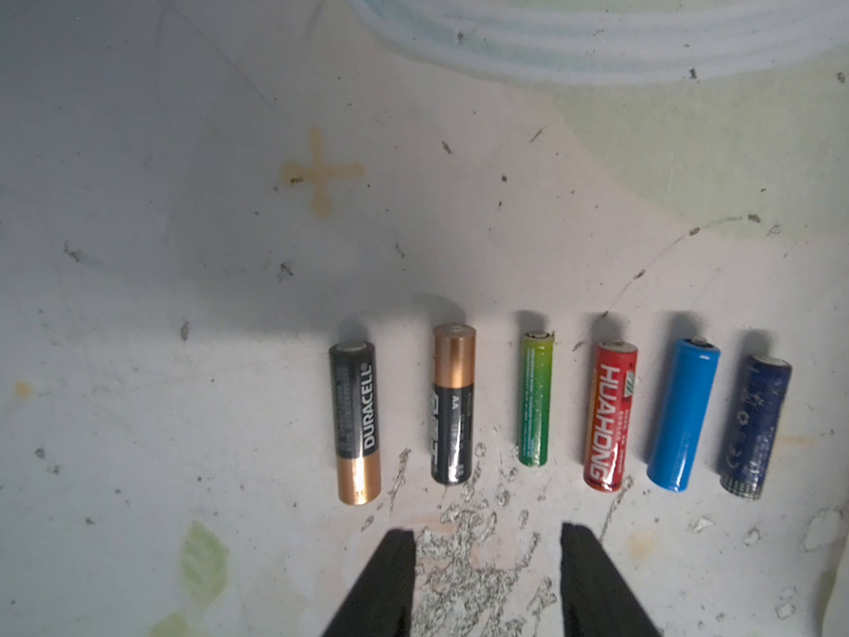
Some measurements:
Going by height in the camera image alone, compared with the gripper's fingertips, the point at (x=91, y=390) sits higher.
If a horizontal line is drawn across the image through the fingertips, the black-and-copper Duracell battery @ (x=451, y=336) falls above it.
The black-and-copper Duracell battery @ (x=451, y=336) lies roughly 2.0 in from the fingertips.
